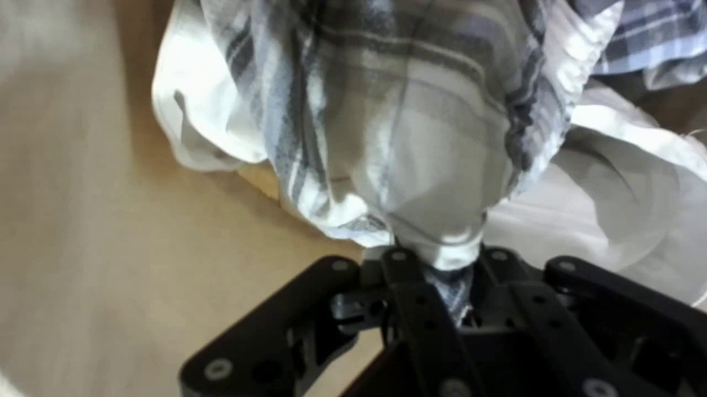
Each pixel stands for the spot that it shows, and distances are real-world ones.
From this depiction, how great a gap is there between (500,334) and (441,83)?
0.220ft

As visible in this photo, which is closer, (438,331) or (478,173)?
(438,331)

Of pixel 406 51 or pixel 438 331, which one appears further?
pixel 406 51

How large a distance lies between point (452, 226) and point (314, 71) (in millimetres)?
63

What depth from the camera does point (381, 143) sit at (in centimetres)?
12.1

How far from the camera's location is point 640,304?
0.103 m

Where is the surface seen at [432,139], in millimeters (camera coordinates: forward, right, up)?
(117, 22, 17)

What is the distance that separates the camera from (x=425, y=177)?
0.394 feet

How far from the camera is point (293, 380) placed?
87 mm

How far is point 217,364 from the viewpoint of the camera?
3.27 inches

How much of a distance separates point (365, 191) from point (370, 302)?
0.034 meters

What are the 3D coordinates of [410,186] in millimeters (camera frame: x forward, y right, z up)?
(122, 16, 4)

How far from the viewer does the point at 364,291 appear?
0.119 meters

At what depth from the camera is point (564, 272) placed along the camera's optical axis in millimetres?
119

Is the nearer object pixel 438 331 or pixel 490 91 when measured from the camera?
pixel 438 331

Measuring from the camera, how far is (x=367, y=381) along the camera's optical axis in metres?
0.082

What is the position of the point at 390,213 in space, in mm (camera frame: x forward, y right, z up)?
(125, 11, -4)

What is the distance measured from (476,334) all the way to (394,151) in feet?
0.181

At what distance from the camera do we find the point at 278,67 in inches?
4.81
